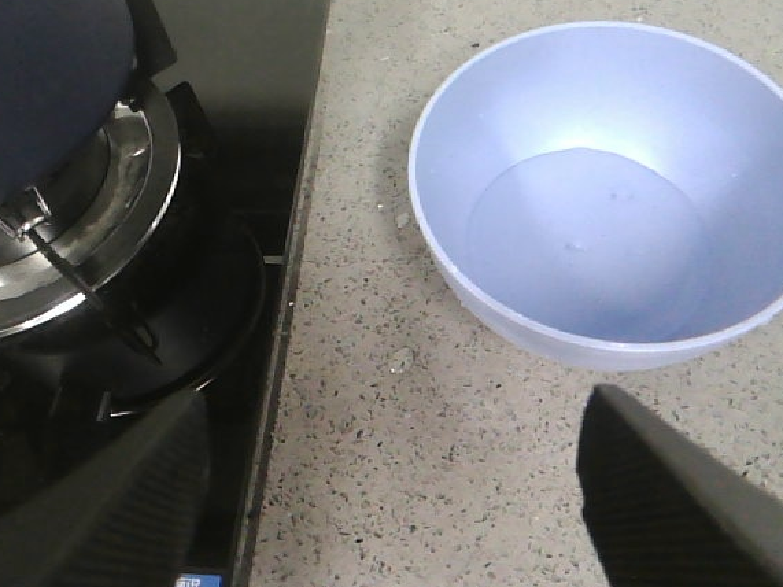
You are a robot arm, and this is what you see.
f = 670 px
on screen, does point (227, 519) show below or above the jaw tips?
below
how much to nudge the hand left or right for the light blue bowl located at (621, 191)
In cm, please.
right 10.4cm
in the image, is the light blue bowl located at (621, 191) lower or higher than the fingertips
higher
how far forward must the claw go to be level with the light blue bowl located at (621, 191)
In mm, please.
204mm
